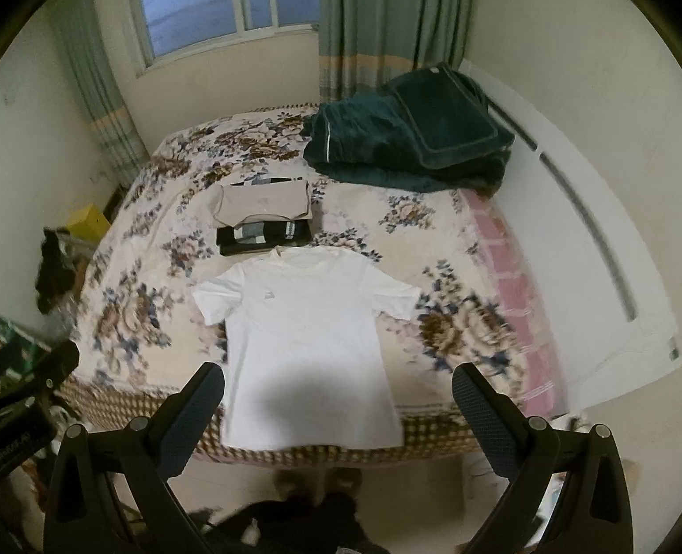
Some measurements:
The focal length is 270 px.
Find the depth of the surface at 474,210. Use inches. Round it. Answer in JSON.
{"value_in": 41}
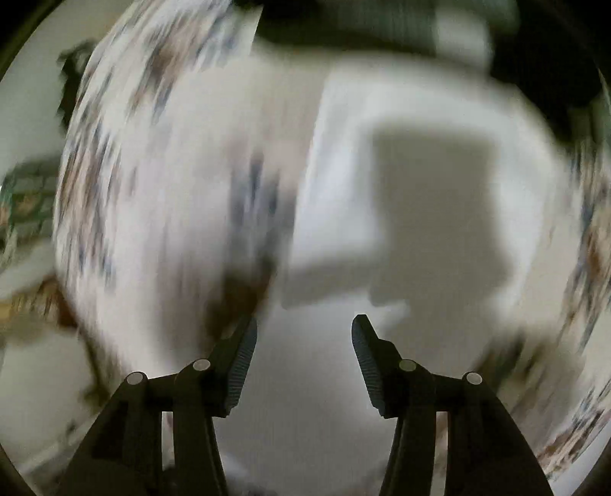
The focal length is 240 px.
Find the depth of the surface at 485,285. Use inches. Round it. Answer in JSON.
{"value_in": 6}
